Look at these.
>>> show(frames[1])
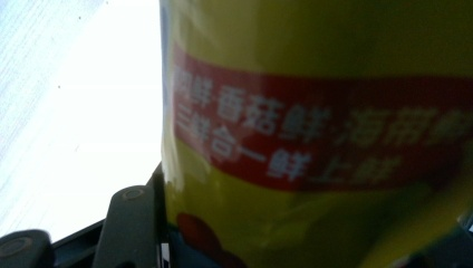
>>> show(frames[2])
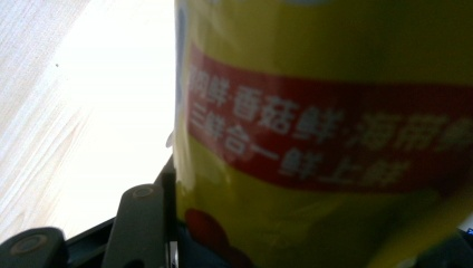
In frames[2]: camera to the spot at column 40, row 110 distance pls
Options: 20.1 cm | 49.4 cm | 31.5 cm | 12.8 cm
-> 20.1 cm
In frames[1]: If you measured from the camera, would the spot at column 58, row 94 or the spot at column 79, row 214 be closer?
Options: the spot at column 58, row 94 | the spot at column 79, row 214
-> the spot at column 58, row 94
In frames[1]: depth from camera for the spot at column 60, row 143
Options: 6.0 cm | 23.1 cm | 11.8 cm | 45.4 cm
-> 23.1 cm
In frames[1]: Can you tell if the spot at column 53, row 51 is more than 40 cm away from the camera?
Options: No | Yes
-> No
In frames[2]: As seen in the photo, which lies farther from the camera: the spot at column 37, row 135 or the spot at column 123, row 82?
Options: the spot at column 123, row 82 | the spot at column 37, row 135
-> the spot at column 123, row 82
